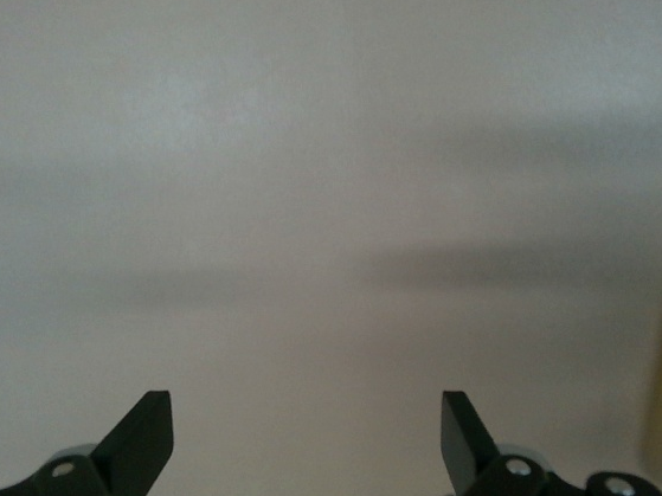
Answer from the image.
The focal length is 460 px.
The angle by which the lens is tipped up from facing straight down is 15 degrees.
